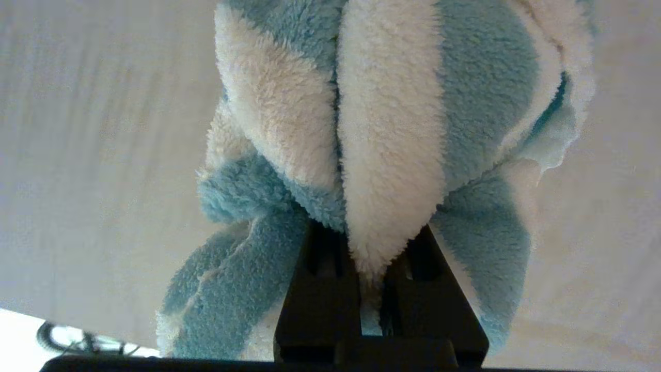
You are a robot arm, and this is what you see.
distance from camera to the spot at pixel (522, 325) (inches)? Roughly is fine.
Somewhere near 10 inches.
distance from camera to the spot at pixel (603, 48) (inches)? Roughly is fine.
Somewhere near 8 inches.
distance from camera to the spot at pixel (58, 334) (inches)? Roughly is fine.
Somewhere near 10 inches.
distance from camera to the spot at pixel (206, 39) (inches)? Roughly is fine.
Somewhere near 8 inches.
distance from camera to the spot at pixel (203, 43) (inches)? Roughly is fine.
Somewhere near 8 inches.
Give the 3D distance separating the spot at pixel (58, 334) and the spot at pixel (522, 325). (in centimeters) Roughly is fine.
Around 36 centimeters, point to point.
